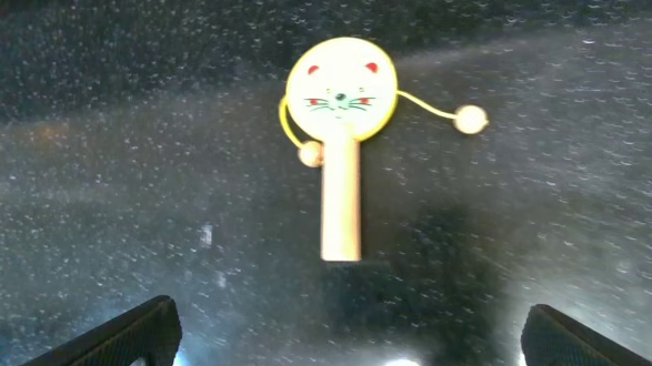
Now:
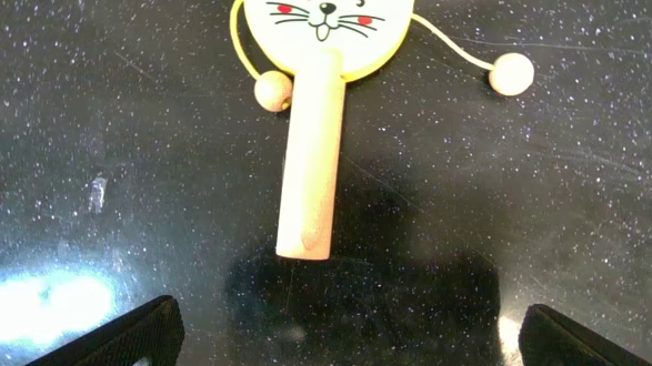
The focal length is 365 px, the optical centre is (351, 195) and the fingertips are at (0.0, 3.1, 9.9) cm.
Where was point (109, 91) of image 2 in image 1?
[210, 168]
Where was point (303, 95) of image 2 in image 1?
[330, 154]
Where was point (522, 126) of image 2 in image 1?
[487, 153]
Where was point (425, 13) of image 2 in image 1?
[406, 88]
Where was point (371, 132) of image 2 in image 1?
[381, 172]
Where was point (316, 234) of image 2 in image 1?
[347, 243]
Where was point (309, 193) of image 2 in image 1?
[340, 217]
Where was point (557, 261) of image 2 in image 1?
[530, 248]
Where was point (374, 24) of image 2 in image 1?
[370, 102]
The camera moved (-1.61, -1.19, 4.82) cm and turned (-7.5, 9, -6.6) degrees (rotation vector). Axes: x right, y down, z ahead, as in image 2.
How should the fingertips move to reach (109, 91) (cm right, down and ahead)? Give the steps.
In image 1: (210, 168)
Lens distortion: small
Corrected for the turn = (210, 168) rotated by (7.5, -9, 6.6) degrees = (143, 94)
Parallax in x = 143 − 109 = 34 px
Pixels from centre = 143 − 351 = -208 px
Depth = (focal length × move right − pixels from centre × move ahead) / parallax = (365 × (-1.61) − (-208) × 4.82) / 34 = (-587.65 − (-1002.56)) / 34 = 414.91 / 34 = 12.2 cm
Right of the camera = (x − centre x) × depth / focal length = (109 − 351) × 12.2 / 365 = -8.1 cm
Down from the camera = (y − centre y) × depth / focal length = (91 − 195) × 12.2 / 365 = -3.5 cm
Offset = (right, down, depth) − fingertips = (-8.1, -3.5, 12.2) − (0.0, 3.1, 9.9) = (-8.1, -6.6, 2.3) cm
Between the fingers? no
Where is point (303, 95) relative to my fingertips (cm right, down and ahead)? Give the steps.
In image 1: (330, 154)
Lens distortion: small
Corrected for the turn = (330, 154) rotated by (7.5, -9, 6.6) degrees = (278, 98)
Parallax in x = 278 − 303 = -25 px
Pixels from centre = 278 − 351 = -73 px
Depth = (focal length × move right − pixels from centre × move ahead) / parallax = (365 × (-1.61) − (-73) × 4.82) / (-25) = (-587.65 − (-351.86)) / (-25) = -235.79 / (-25) = 9.4 cm
Right of the camera = (x − centre x) × depth / focal length = (303 − 351) × 9.4 / 365 = -1.2 cm
Down from the camera = (y − centre y) × depth / focal length = (95 − 195) × 9.4 / 365 = -2.6 cm
Offset = (right, down, depth) − fingertips = (-1.2, -2.6, 9.4) − (0.0, 3.1, 9.9) = (-1.2, -5.7, -0.5) cm
Between the fingers? no
